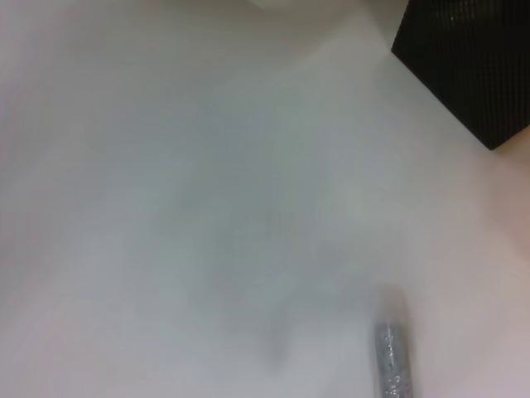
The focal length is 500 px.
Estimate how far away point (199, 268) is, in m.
0.24
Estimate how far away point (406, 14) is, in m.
0.22
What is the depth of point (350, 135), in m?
0.25
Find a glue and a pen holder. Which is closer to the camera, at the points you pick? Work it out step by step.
Glue: pixel (389, 356), depth: about 22.6 cm
Pen holder: pixel (472, 57), depth: about 20.3 cm
Depths: 20.3 < 22.6
Answer: pen holder
